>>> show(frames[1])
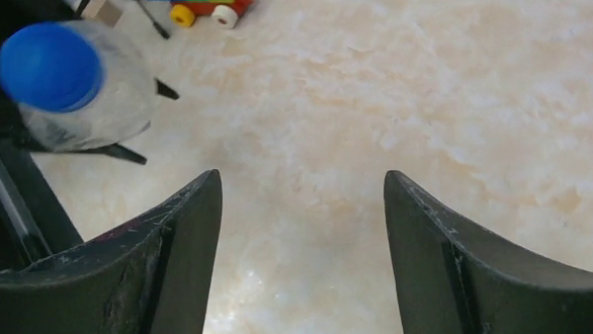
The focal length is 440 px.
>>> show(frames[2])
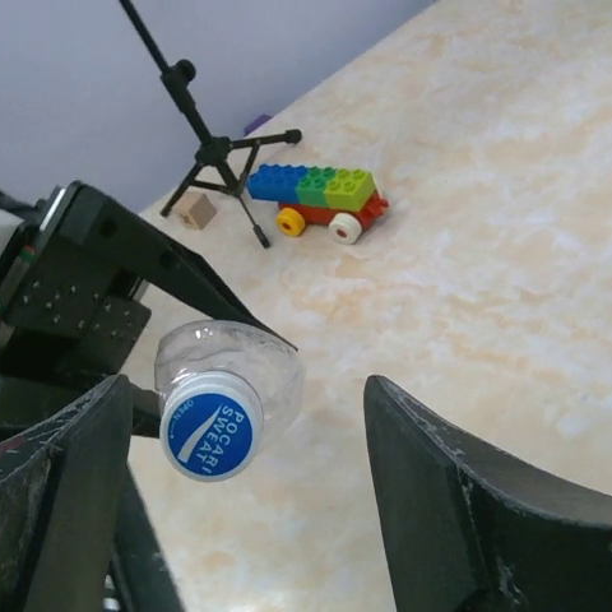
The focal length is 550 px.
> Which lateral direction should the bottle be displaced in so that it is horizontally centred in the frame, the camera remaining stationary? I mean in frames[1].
right
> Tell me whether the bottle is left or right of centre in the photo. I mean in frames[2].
left
